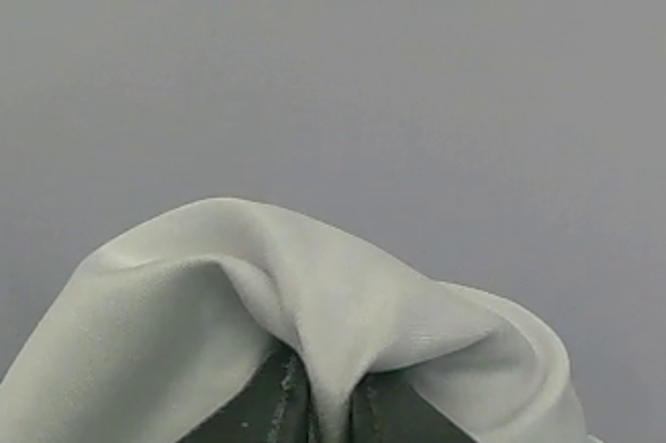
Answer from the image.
Identify whether the cloth at (168, 319) is left or right of the gripper in the image. Return JSON.
=> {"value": "left"}
